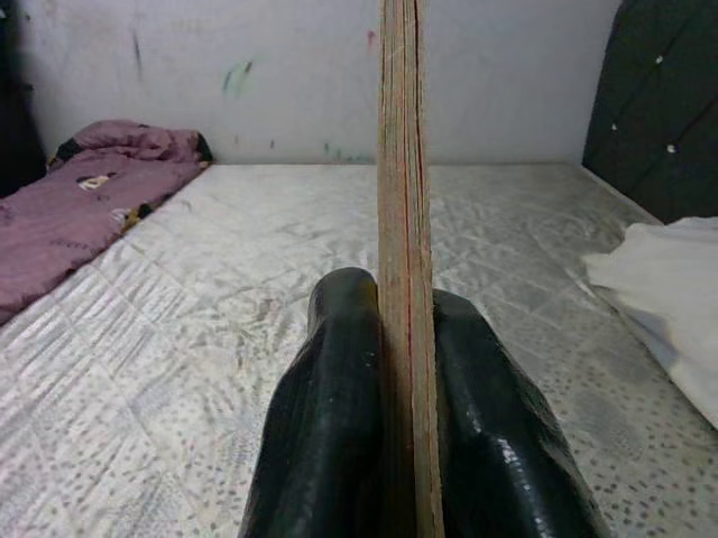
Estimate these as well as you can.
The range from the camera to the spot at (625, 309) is 741 mm.
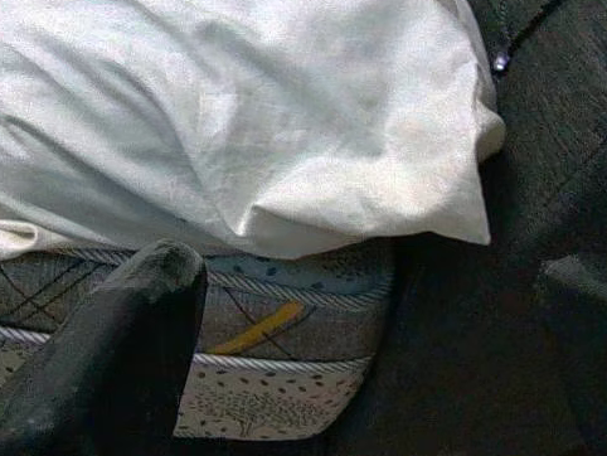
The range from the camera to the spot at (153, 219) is 304 mm.
